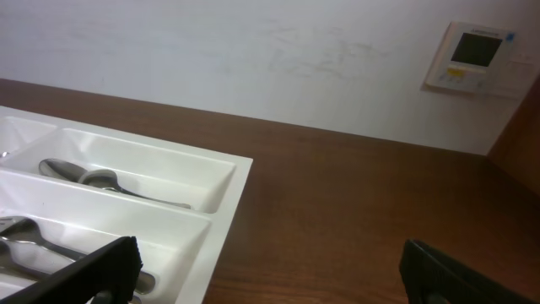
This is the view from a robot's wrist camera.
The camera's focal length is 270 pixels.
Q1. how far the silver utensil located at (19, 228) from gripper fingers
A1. Approximately 30.3 cm.

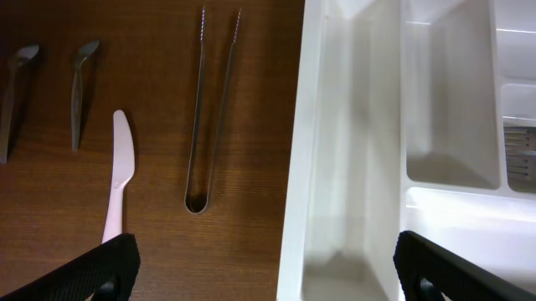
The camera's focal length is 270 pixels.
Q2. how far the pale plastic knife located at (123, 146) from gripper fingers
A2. Approximately 23.7 cm.

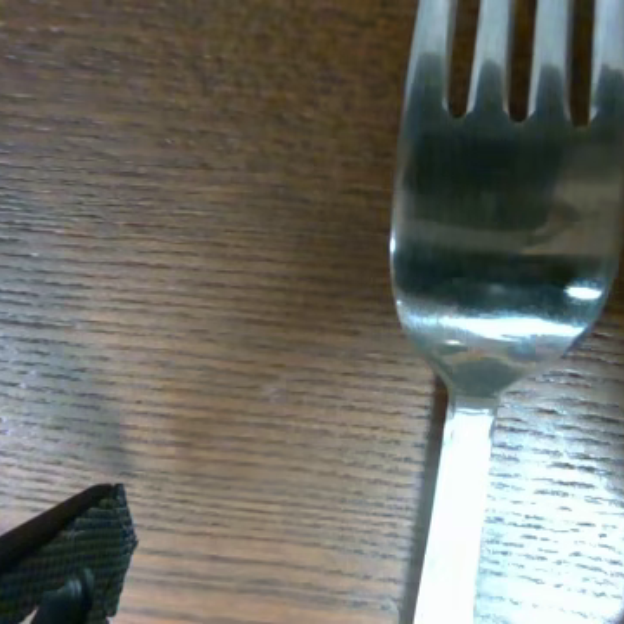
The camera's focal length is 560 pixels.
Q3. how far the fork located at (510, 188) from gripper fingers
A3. Approximately 5.8 cm.

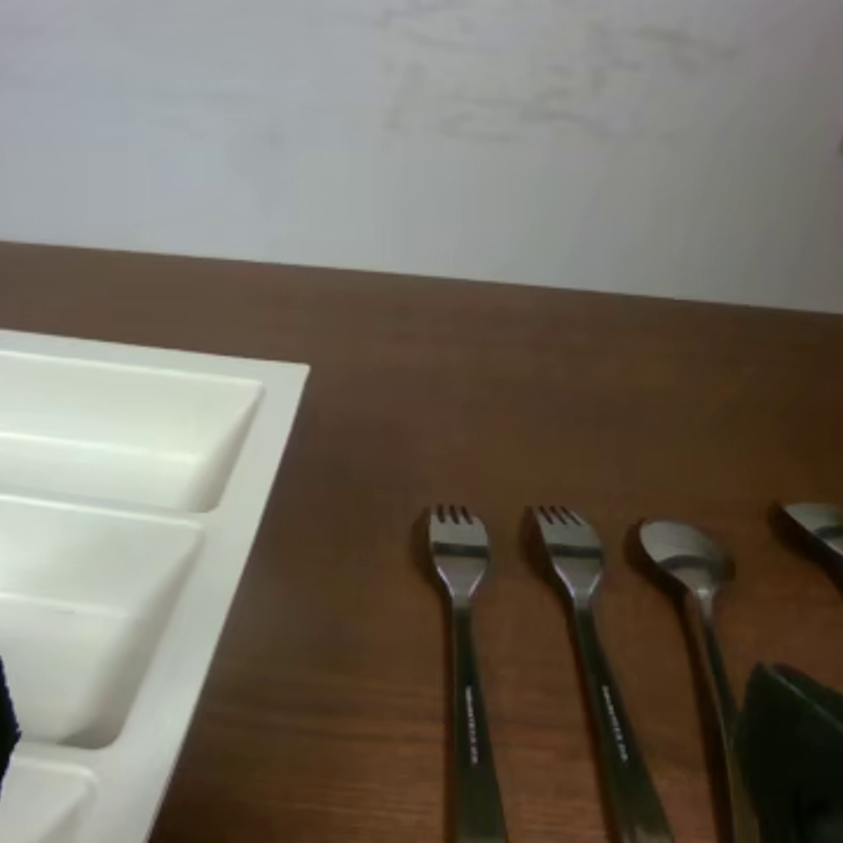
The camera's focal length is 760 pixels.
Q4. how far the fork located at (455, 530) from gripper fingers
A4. Approximately 26.5 cm.

